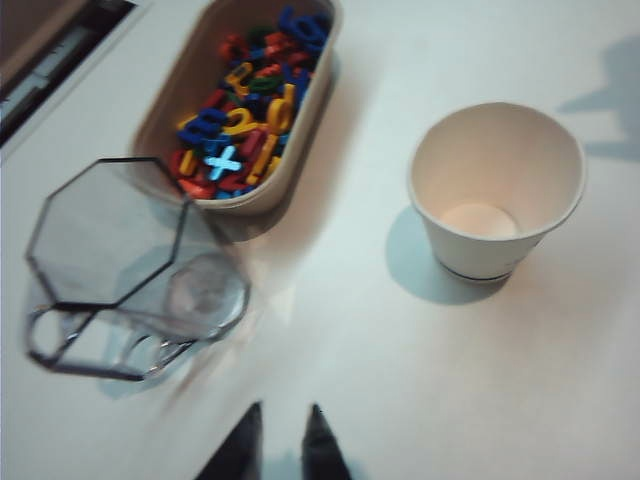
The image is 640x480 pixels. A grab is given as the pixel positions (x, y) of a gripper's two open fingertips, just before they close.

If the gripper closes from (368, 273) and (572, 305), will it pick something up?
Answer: No

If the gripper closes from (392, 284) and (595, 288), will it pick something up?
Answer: No

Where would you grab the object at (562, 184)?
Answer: [[398, 195], [577, 230]]

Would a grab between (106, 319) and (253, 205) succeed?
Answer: No

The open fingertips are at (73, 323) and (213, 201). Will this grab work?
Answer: Yes

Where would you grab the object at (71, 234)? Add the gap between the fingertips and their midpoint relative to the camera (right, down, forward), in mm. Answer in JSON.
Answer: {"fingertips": [[72, 320], [211, 197]], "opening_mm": 90, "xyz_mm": [-94, 8, 231]}

